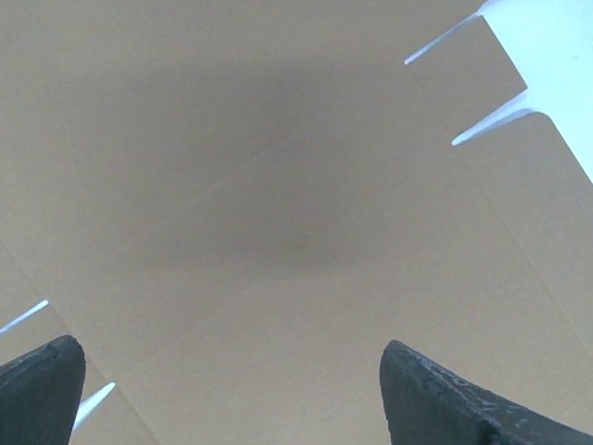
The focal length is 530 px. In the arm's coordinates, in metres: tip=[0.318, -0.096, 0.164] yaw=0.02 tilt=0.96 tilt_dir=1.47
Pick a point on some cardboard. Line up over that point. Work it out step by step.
Cardboard: at (243, 213)
Going straight down, the gripper lands at: (195, 331)
Error right in the image ≈ 0.026 m
Error up in the image ≈ 0.067 m
Image right, in the arm's axes = (cos(yaw), sin(yaw)) = (cos(0.02), sin(0.02)) = (1.000, 0.020)
Image up, in the arm's axes = (-sin(yaw), cos(yaw)) = (-0.020, 1.000)
Move = error right × image right + error up × image up = 0.026 × (1.000, 0.020) + 0.067 × (-0.020, 1.000) = (0.025, 0.068) m
New position = tip + move = (0.318, -0.096) + (0.025, 0.068) = (0.343, -0.028) m
Distance to move = √(0.025² + 0.068²) = 0.072 m
Lined up to begin with (within 0.02 m)? 0.072 ≥ 0.02, so no
